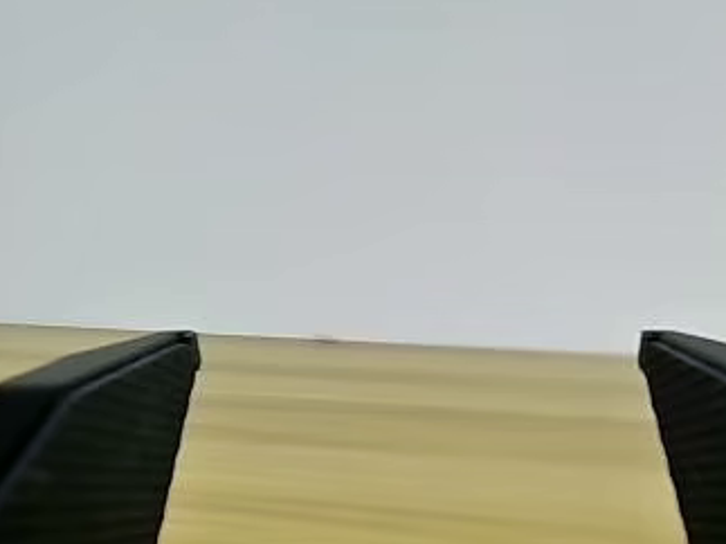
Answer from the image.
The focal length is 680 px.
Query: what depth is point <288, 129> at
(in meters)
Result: 0.713 meters
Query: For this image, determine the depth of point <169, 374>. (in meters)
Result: 0.096 meters
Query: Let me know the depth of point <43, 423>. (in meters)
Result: 0.068 meters
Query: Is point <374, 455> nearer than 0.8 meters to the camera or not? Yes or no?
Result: Yes
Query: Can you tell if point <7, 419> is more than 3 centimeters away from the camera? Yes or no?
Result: Yes
